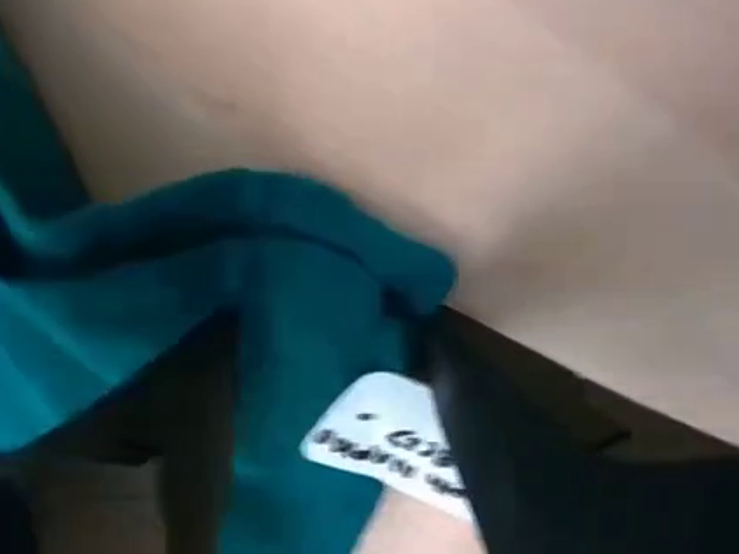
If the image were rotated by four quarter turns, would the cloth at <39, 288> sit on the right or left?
left
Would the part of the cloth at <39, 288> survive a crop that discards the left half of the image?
no
